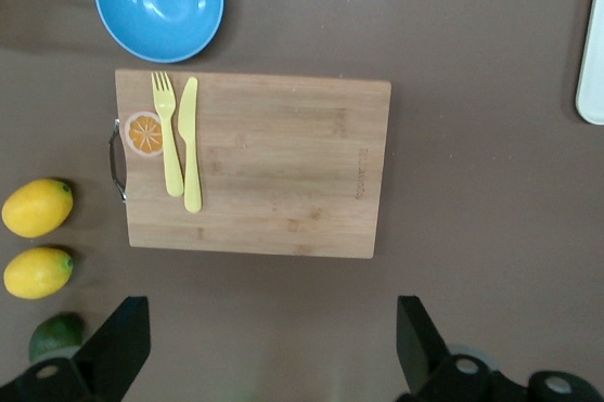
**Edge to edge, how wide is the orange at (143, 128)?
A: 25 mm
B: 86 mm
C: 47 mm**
C

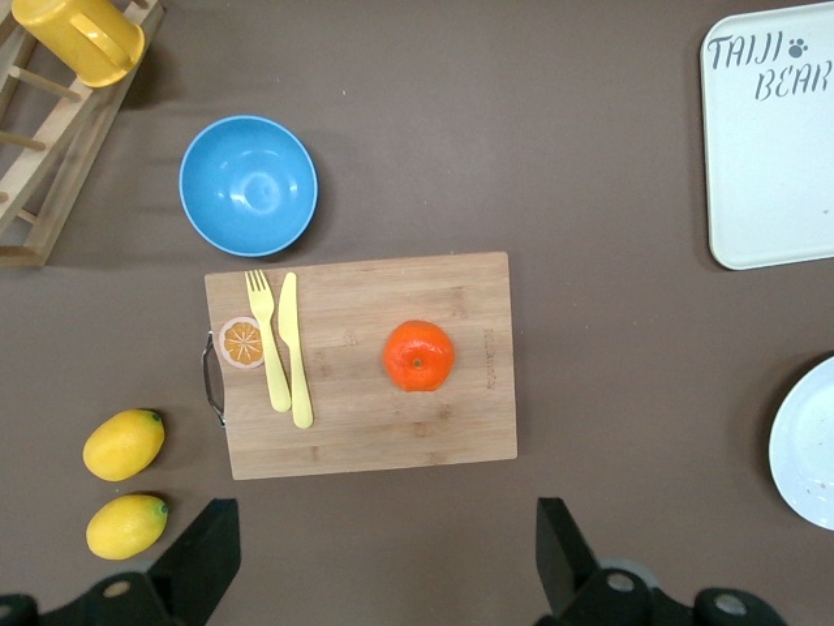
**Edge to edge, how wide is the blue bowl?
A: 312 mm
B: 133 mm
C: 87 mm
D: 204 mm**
B

